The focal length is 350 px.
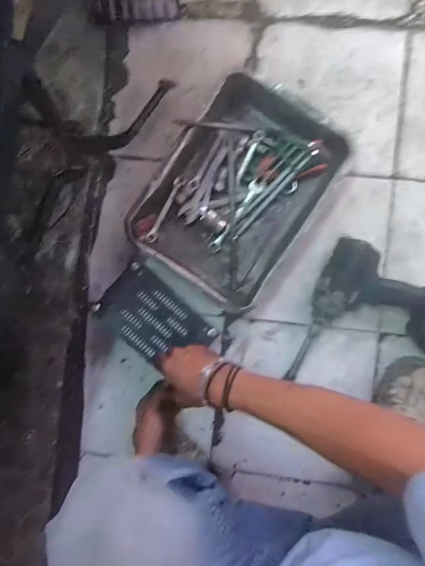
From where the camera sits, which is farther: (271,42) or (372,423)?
(271,42)

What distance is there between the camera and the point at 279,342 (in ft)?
2.259

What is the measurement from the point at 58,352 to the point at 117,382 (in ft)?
0.416

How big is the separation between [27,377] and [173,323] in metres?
0.291

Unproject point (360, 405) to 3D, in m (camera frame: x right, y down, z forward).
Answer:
(0.170, 0.141, 0.400)

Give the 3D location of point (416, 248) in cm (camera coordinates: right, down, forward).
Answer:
(40.2, -6.9, 68.5)

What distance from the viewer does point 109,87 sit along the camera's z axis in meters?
0.700

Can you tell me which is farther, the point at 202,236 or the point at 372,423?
the point at 202,236

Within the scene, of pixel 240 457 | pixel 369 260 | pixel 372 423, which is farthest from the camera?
pixel 240 457

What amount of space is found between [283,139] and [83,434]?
0.700 m

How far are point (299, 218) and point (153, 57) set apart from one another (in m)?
0.434

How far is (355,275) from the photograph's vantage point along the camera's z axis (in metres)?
0.619

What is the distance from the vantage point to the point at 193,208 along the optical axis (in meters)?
0.689

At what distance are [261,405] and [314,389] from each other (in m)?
0.071

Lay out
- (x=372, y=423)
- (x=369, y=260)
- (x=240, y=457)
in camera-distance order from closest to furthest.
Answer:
(x=372, y=423) < (x=369, y=260) < (x=240, y=457)

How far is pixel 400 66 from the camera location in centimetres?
68.4

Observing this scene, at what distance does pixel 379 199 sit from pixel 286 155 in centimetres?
19.5

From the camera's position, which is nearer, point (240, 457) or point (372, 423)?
point (372, 423)

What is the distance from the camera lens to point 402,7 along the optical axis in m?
0.684

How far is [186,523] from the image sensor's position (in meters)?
0.261

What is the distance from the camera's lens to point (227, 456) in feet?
2.247

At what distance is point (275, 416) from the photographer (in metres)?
0.424

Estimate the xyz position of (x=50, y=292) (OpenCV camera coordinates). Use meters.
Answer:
(-0.314, 0.018, 0.672)
